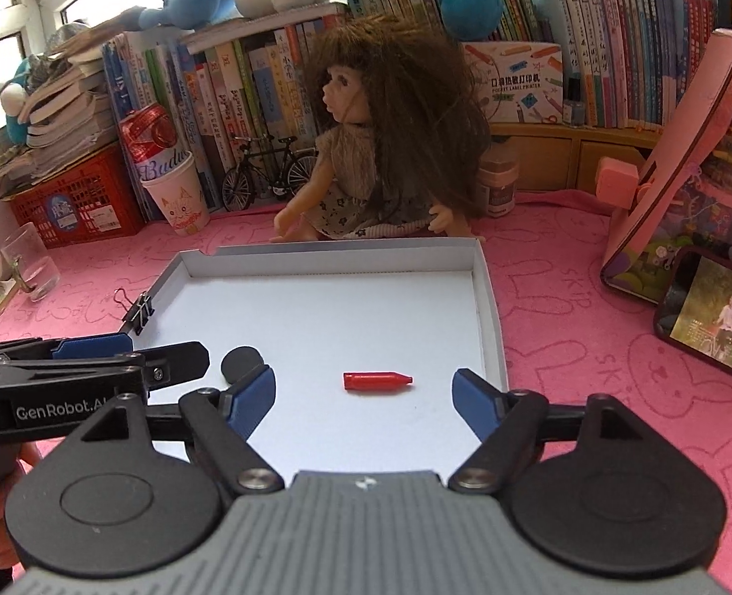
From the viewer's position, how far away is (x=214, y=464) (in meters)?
0.06

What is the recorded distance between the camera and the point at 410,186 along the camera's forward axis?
331mm

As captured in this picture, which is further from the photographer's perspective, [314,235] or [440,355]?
[314,235]

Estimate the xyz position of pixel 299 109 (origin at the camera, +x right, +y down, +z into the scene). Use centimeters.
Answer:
(-8.6, -24.1, 42.9)

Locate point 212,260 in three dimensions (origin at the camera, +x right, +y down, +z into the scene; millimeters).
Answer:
(-158, -37, 357)

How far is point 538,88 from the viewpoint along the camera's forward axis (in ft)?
1.11

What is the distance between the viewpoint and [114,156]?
432 millimetres

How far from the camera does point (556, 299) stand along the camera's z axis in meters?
0.29

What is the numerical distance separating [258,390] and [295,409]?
0.14 m

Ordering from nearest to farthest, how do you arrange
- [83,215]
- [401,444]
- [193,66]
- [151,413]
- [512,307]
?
[151,413]
[401,444]
[512,307]
[193,66]
[83,215]

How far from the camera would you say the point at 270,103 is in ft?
1.42

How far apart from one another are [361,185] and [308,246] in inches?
3.58

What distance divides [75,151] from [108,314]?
27.2 centimetres

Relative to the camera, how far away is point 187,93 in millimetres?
406

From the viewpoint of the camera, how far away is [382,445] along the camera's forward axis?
0.21 metres

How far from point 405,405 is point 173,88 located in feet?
1.58

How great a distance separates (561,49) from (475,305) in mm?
324

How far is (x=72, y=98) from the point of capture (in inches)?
13.61

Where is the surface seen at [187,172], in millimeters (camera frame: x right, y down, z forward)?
(-225, -156, 411)

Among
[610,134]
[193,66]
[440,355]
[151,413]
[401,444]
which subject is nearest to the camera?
[151,413]

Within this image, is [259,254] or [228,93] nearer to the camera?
[259,254]

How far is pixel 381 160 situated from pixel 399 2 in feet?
0.76

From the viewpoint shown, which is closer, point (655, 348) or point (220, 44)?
point (655, 348)
